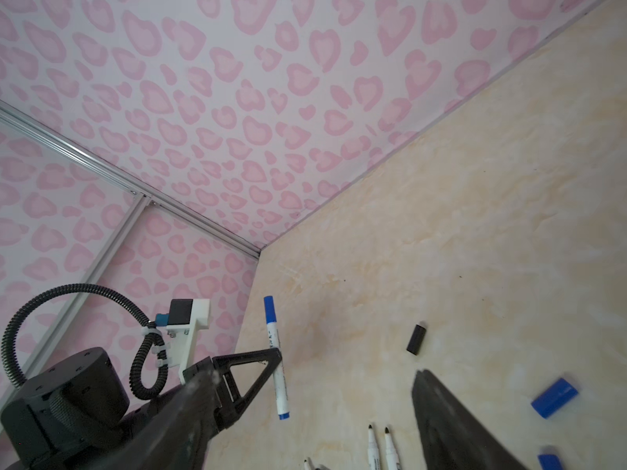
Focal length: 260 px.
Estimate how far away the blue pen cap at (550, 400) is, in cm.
20.6
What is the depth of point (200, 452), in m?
0.085
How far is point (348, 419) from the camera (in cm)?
37.3
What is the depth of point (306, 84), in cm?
53.1
